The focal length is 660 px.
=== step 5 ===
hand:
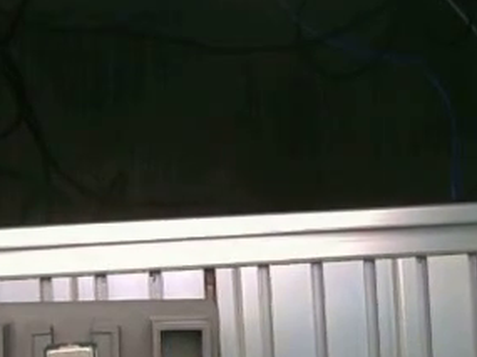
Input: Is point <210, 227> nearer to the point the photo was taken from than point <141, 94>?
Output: yes
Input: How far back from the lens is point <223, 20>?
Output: 1.37 m
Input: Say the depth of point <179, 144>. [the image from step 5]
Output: 1.33 m
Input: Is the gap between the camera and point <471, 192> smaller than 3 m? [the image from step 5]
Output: yes
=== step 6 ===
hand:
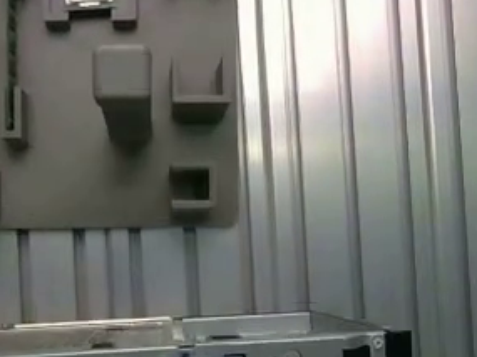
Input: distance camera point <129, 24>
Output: 0.48 m
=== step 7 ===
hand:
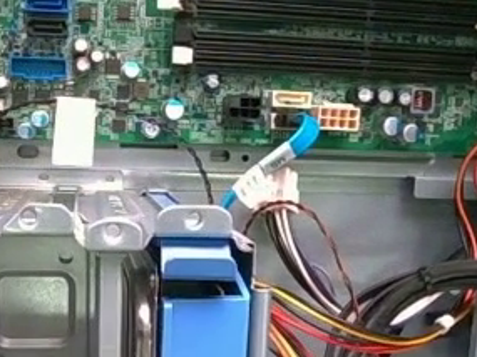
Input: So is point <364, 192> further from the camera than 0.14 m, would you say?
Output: yes
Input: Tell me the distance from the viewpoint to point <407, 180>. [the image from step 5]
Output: 1.38 m
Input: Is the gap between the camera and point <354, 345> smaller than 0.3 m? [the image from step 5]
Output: no
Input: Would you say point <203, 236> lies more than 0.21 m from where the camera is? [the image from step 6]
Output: yes
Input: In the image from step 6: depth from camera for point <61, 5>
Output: 0.47 m
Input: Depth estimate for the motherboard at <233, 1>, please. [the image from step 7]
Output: 0.29 m
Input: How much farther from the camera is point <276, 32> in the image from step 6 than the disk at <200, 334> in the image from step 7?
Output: 0.35 m
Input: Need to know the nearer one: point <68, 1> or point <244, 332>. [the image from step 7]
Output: point <244, 332>
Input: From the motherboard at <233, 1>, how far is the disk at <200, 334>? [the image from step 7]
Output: 0.18 m
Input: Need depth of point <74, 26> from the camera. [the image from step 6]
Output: 0.48 m
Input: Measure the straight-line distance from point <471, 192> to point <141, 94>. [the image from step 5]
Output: 0.70 m
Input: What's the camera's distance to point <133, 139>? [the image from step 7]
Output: 0.29 m
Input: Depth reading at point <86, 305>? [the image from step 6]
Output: 0.46 m
